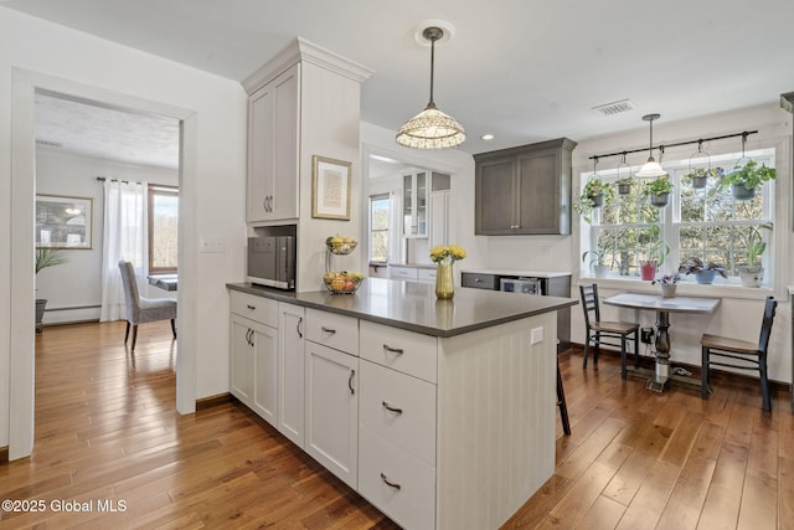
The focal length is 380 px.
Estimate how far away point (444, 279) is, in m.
2.15
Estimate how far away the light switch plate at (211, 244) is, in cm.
284.2
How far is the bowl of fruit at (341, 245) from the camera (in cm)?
257.4
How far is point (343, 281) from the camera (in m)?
2.38
